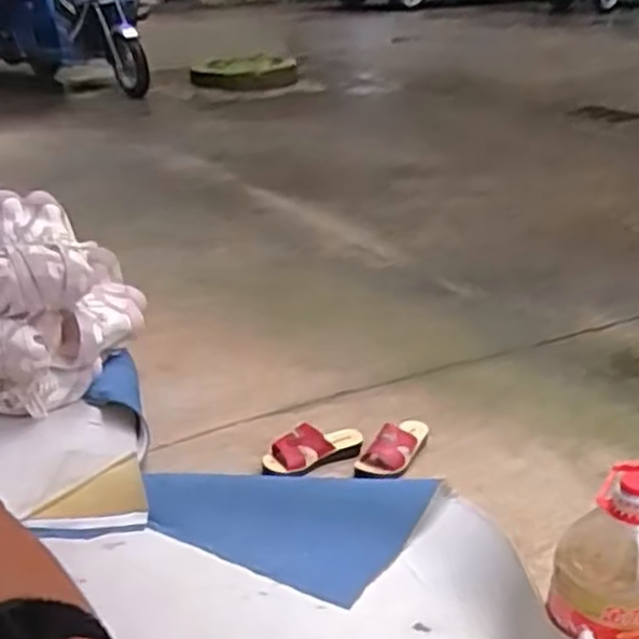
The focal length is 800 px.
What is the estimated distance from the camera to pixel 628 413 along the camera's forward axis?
1829 mm

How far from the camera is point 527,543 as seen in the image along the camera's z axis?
1.386 metres

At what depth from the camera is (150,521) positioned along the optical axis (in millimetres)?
1427

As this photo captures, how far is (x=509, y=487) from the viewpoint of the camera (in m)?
1.540

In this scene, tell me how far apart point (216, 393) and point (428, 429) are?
497 millimetres

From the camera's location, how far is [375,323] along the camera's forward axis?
2.232m

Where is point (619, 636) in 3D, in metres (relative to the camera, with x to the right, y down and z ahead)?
(0.382, 0.405, 0.976)

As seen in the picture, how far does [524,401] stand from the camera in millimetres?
1877

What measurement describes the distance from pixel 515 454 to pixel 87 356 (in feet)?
3.067

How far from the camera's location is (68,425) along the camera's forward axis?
171.9 cm

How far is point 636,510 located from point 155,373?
4.172ft

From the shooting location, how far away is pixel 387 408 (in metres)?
1.823

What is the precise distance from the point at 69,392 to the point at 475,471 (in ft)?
2.924

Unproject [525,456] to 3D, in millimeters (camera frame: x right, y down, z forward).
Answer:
(424, 289, 1636)

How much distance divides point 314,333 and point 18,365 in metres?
0.810

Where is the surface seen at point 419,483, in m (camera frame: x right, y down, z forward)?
(0.183, 0.303, 1.437)

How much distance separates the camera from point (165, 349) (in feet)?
6.709
